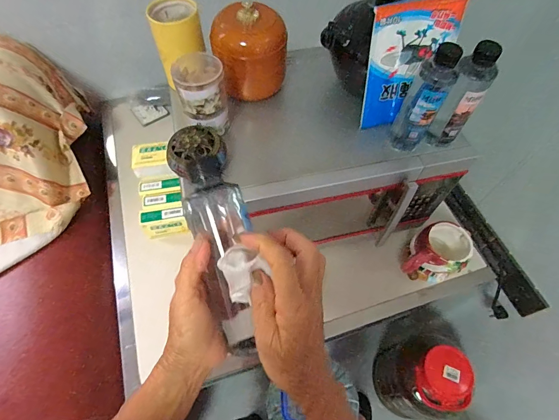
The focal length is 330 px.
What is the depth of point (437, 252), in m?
0.666
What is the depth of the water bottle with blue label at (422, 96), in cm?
50.7
